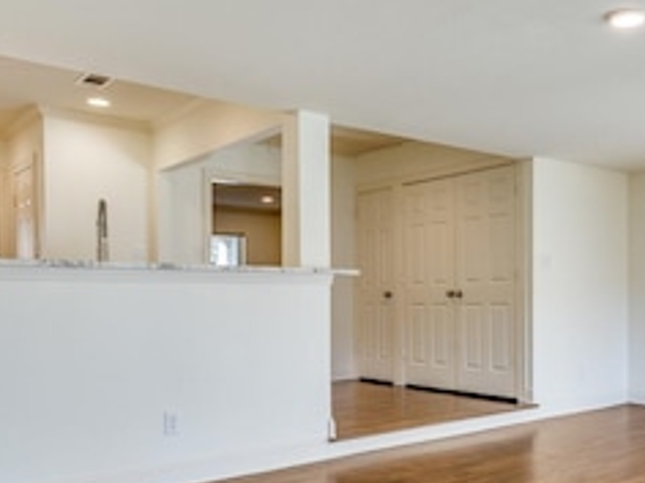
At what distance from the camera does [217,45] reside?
11.3ft

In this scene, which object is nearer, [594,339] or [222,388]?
[222,388]

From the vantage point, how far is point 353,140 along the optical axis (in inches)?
264

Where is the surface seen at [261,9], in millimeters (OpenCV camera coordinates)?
(-217, -908, 2998)

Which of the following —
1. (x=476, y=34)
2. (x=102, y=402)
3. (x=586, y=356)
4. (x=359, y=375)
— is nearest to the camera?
(x=476, y=34)

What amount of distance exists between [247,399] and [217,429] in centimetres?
25

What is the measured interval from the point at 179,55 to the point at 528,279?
3360mm

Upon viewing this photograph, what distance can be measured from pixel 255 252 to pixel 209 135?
630 cm

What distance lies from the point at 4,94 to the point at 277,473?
3371 mm

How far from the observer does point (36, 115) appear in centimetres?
607

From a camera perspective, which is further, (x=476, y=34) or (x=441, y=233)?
(x=441, y=233)

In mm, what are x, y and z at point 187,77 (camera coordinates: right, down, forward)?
(-672, -835, 3967)

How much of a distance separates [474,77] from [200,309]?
1.97m

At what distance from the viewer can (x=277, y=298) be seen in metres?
4.39

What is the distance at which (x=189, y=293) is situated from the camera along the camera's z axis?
4.09 metres

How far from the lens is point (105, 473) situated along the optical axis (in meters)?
3.67

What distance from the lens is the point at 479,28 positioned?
308 centimetres

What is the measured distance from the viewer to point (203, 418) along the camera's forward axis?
404cm

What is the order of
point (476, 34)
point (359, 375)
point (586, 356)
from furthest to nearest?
point (359, 375), point (586, 356), point (476, 34)

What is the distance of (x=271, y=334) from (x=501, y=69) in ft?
6.63

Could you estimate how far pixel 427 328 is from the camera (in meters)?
6.72

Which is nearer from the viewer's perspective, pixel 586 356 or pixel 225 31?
pixel 225 31

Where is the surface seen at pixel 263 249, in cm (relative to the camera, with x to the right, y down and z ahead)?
(-87, 19, 1183)
